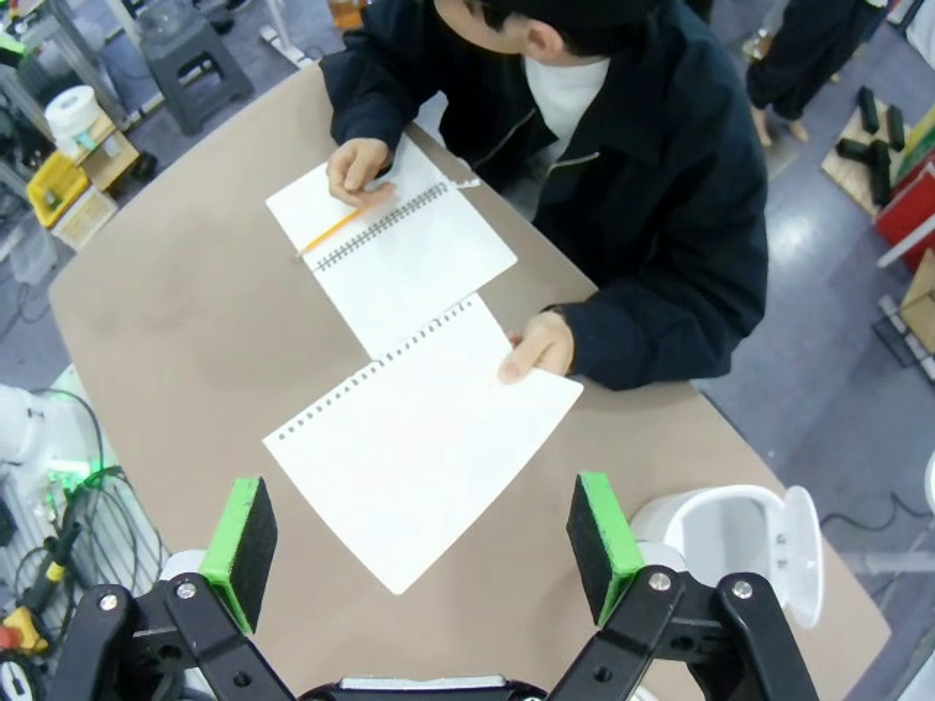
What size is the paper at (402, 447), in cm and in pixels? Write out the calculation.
True size: about 28.6 cm
Endpoints: (327, 523), (508, 342)
Apparent size = sqrt((508 - 327)^2 + (523 - 342)^2) = 256 px
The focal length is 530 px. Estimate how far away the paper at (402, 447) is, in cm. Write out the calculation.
Depth = focal length * true size / apparent size = 530 * 28.6 / 256 = 59.2 cm
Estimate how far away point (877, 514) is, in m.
1.259
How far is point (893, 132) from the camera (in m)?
1.595
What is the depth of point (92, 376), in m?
0.651
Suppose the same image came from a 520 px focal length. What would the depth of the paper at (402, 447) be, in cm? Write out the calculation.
Depth = focal length * true size / apparent size = 520 * 28.6 / 256 = 58.1 cm
